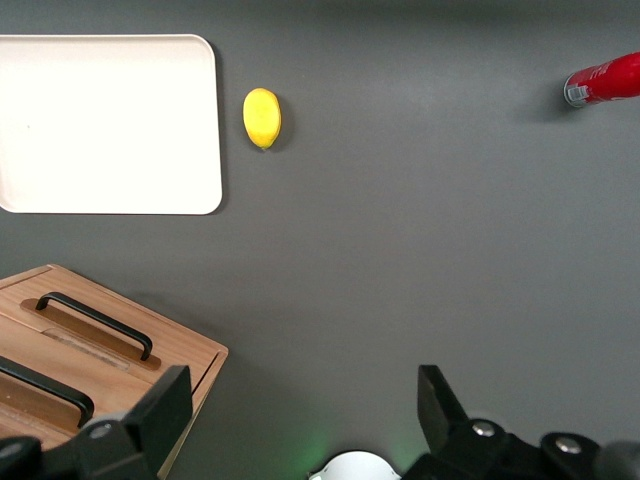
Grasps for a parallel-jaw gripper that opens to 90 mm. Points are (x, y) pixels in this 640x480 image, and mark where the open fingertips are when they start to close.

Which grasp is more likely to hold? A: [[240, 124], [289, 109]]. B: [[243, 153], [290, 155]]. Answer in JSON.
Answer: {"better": "A", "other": "slips"}

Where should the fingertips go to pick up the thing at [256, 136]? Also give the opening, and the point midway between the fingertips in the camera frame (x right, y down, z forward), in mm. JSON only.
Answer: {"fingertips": [[241, 120], [288, 119]], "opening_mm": 72, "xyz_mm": [-91, -184, 589]}

